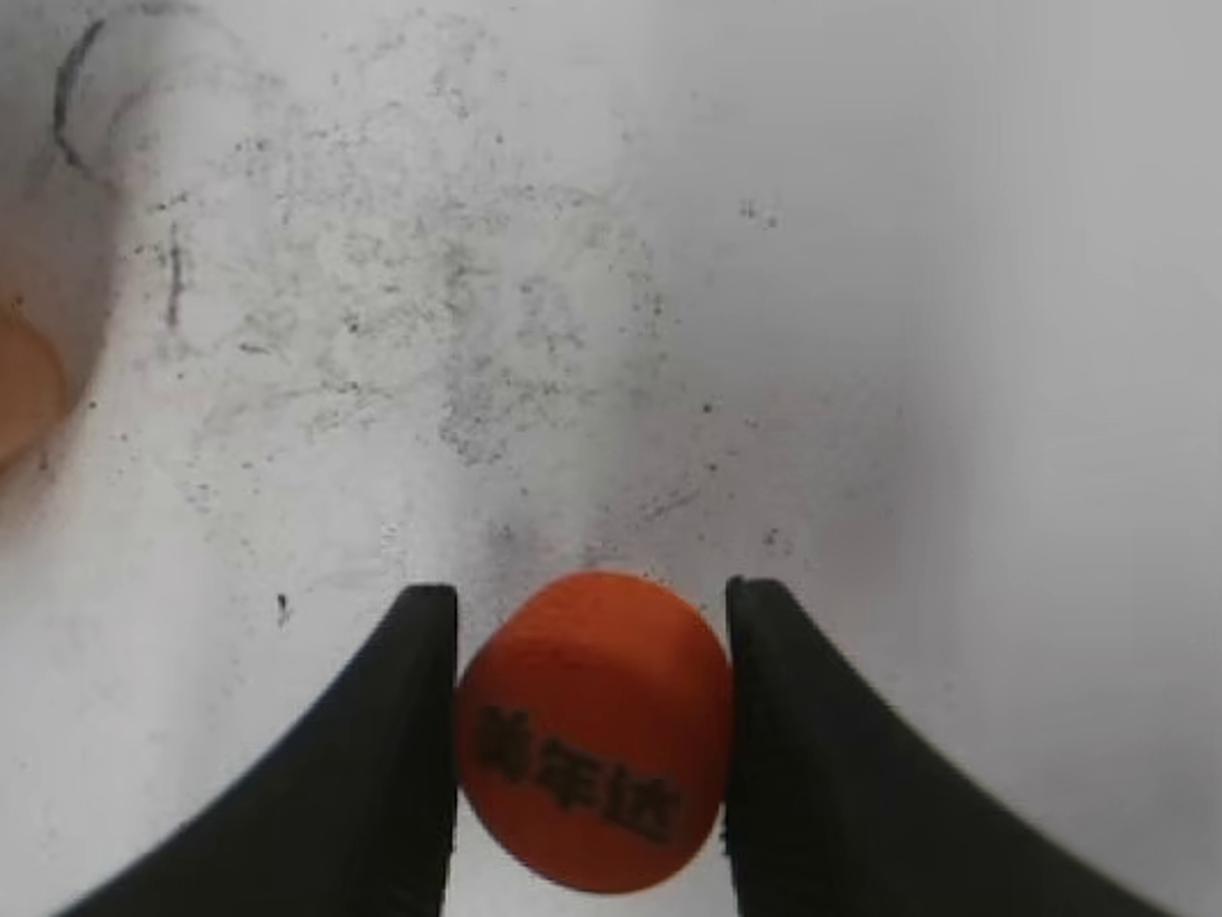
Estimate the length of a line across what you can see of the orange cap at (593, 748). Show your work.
True span ≈ 3.0 cm
Endpoints: (593, 573), (593, 892)
Apparent span = 892 - 573 = 319 px
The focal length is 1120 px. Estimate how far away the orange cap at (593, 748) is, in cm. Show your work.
Distance = focal length · true span / apparent span = 1120 · 3.0 / 319 = 10.5 cm
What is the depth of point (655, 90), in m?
0.161
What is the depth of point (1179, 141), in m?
0.158
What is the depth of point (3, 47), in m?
0.164
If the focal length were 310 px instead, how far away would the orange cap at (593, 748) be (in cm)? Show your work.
Distance = focal length · true span / apparent span = 310 · 3.0 / 319 = 2.9 cm
